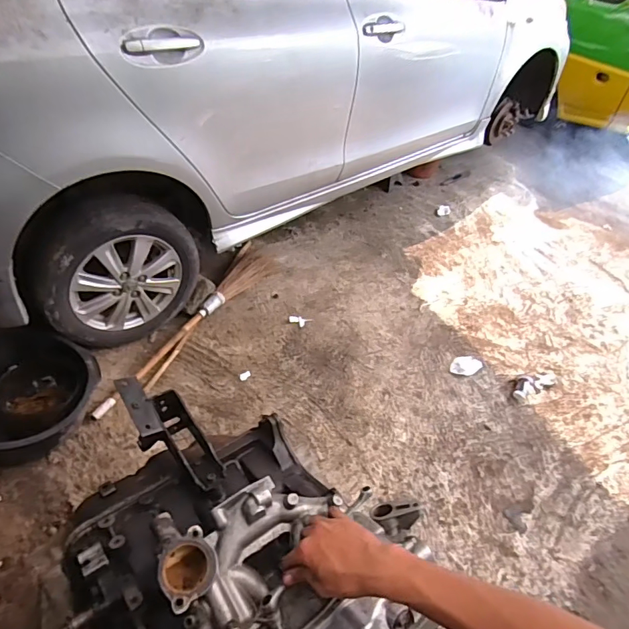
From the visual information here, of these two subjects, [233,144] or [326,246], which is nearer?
[233,144]

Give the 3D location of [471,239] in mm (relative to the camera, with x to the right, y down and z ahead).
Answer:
(841, -400, 2430)

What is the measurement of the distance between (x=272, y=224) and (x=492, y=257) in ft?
3.96

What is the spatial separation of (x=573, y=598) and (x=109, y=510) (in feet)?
4.33

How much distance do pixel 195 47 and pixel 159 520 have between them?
1.25 m

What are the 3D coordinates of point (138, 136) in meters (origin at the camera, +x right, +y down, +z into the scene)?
(-0.510, -0.516, 1.311)

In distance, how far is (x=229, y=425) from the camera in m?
1.61

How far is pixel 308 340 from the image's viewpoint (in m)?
1.87

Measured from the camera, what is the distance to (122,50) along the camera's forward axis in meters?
1.18

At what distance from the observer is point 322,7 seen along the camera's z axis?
1495 mm

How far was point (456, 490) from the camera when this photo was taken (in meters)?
1.52

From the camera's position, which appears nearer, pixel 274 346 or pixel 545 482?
pixel 545 482

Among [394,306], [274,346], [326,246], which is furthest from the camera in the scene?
[326,246]

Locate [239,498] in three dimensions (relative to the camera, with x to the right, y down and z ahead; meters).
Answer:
(-0.094, 0.231, 0.567)

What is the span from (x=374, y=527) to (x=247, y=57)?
4.729ft

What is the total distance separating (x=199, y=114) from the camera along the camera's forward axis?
146.9cm

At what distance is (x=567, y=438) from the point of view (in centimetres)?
165.9

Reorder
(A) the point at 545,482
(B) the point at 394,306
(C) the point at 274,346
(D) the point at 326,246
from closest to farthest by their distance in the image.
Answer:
1. (A) the point at 545,482
2. (C) the point at 274,346
3. (B) the point at 394,306
4. (D) the point at 326,246

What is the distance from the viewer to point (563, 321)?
2123 mm

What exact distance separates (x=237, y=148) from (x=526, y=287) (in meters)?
1.53

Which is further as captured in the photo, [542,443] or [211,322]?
[211,322]

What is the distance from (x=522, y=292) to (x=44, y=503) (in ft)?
6.96

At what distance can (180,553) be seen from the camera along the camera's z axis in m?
0.52
